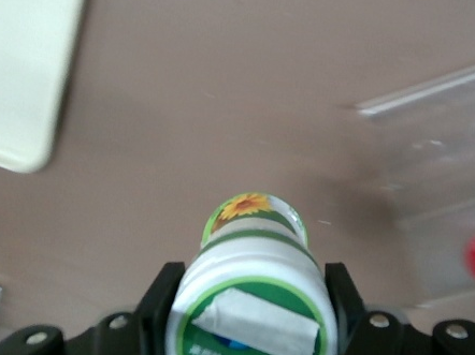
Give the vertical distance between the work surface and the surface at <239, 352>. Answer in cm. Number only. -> 28.8
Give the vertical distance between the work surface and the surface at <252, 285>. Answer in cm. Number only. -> 28.3
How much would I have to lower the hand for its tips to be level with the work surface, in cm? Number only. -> 25.7
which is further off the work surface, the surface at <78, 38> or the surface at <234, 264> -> surface at <234, 264>
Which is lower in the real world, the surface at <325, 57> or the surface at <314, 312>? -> surface at <325, 57>
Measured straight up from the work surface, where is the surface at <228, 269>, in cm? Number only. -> 28.1
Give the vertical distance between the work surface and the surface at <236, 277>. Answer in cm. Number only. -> 28.3
